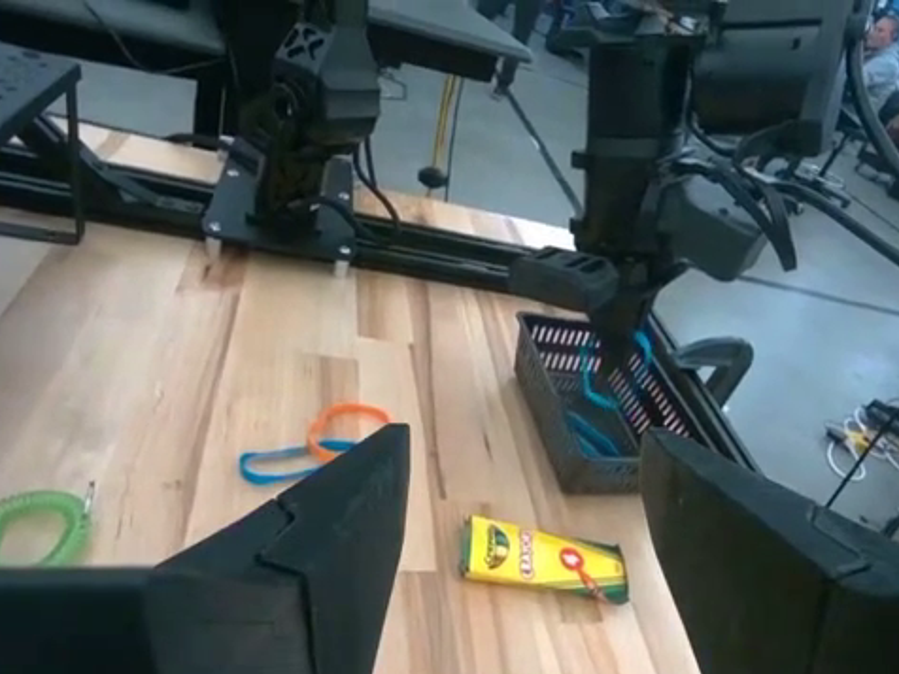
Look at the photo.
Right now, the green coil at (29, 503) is 30.5 cm from the gripper tips.
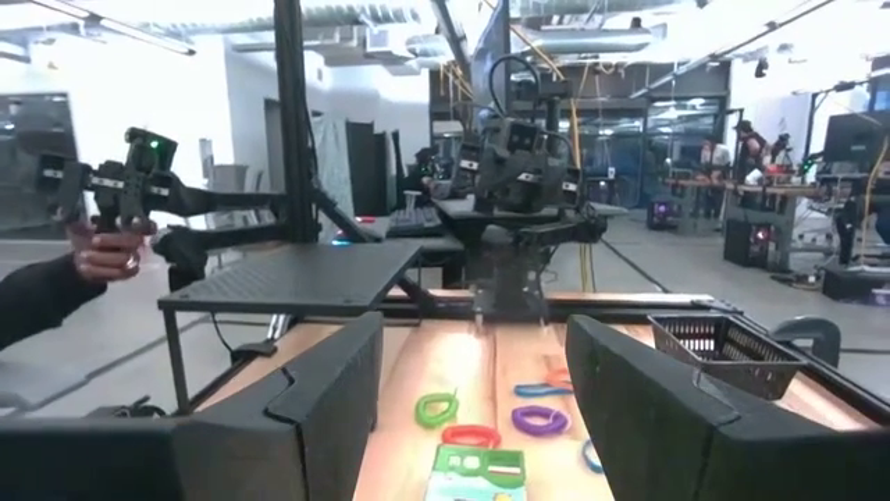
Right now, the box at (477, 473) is 28.6 cm from the gripper tips.
